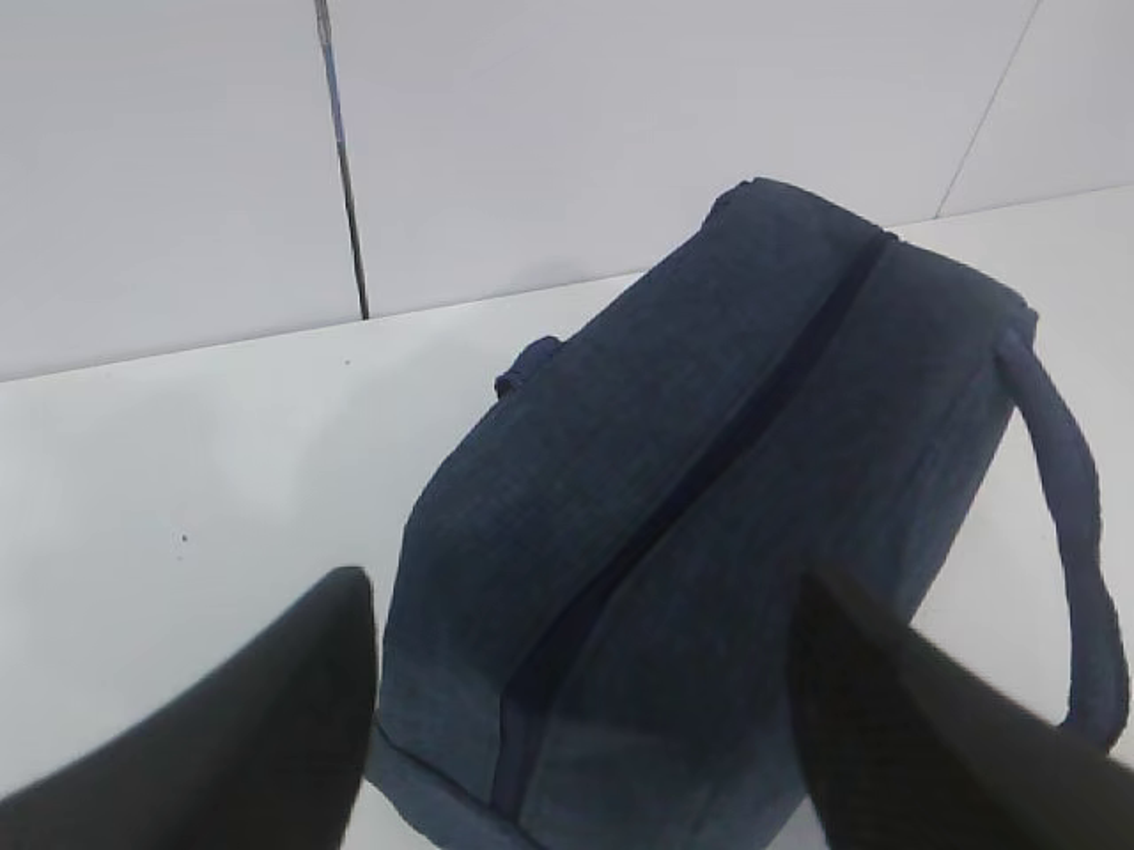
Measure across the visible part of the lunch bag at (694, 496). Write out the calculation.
True span ≈ 13.2 cm
Endpoints: (634, 284), (786, 816)
Span in the image = √((786 − 634)² + (816 − 284)²) = 553 px
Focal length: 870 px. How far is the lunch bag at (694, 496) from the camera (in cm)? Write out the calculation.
Distance from the camera = focal length × true span ÷ span in the image = 870 × 13.2 ÷ 553 = 20.8 cm
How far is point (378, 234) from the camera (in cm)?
40.6
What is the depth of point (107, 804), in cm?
6.7
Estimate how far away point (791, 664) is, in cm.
11.8
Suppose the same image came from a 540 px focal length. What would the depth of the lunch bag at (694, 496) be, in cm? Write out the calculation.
Distance from the camera = focal length × true span ÷ span in the image = 540 × 13.2 ÷ 553 = 12.9 cm
